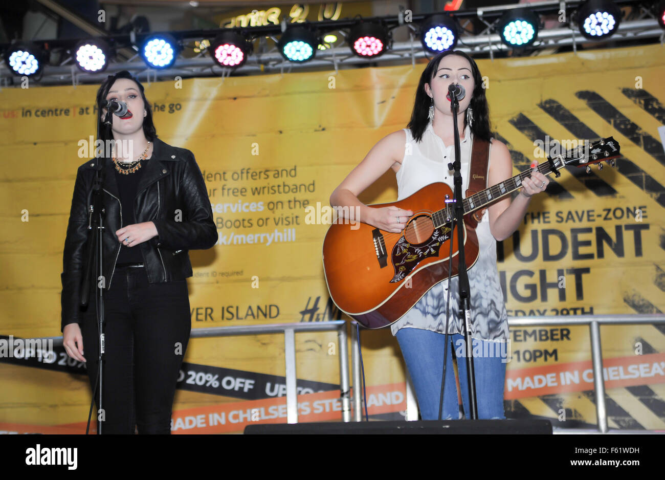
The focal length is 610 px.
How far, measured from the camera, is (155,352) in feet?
8.06

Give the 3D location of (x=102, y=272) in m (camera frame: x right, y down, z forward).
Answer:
(-0.91, 0.13, 2.43)

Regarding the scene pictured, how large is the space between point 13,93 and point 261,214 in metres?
2.21

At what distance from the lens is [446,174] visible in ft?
8.59

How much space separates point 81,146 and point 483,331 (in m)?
3.71

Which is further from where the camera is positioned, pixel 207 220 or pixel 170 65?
pixel 170 65

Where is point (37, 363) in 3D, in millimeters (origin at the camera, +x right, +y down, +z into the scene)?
(-2217, 923, 4613)

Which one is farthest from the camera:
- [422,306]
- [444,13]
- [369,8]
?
[369,8]

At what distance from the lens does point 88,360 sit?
245 cm

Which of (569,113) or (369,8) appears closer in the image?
(569,113)

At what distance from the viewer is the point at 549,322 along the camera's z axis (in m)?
4.00

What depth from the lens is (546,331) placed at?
4.41 m

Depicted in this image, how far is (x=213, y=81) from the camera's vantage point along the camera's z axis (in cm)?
485

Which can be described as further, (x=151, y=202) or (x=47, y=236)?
(x=47, y=236)

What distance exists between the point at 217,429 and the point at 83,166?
248 centimetres

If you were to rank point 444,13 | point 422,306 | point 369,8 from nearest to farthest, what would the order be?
1. point 422,306
2. point 444,13
3. point 369,8

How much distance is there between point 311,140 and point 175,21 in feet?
14.8

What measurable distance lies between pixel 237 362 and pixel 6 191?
2227 millimetres

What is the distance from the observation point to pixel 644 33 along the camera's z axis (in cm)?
448

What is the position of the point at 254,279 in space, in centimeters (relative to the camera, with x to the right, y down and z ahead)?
(-59, 30, 466)

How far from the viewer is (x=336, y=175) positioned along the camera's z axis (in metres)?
4.71

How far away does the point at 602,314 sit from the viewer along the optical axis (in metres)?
4.18

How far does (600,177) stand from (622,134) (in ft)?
1.20
